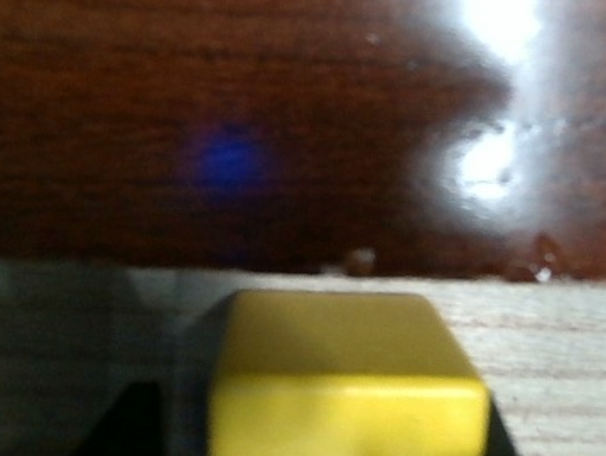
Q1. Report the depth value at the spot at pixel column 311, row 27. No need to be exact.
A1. 66 mm

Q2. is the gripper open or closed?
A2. can't tell from this view

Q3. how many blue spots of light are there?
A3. there is one blue spot of light.

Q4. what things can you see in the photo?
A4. yellow block, dark glossy wood, pale streaky surface

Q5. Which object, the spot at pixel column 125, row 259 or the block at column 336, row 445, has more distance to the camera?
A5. the block at column 336, row 445

